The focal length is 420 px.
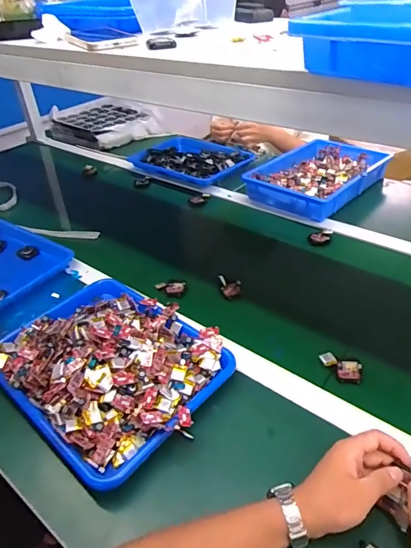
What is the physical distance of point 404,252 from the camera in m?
0.805

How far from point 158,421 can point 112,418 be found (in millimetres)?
64

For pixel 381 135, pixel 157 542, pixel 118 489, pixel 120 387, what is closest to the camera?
pixel 157 542

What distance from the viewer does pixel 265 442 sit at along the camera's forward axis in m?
0.555

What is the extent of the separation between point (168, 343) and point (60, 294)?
0.303 m

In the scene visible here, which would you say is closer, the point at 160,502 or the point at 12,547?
the point at 160,502

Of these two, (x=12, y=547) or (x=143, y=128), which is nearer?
(x=12, y=547)

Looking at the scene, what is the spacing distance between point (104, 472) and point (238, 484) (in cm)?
16.7

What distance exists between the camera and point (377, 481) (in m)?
0.429

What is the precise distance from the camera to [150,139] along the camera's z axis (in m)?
1.490

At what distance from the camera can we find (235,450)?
21.60 inches

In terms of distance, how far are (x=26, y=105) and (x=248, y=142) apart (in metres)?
0.773

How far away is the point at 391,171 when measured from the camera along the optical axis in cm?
202.6

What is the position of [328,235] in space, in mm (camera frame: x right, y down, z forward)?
(261, -82, 876)

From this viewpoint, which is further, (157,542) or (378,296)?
(378,296)

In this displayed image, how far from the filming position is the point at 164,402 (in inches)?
21.68

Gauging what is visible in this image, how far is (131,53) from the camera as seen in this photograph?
21.90 inches

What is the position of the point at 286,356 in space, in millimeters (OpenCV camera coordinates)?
(121, 124, 632)

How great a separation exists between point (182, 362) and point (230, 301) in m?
0.190

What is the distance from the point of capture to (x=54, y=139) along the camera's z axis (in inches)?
59.75

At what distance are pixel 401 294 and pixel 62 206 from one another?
1.349 m

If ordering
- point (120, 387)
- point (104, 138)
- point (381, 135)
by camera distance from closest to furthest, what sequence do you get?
point (120, 387), point (381, 135), point (104, 138)

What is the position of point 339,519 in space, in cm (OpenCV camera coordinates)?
(13.0, 23.8, 41.5)
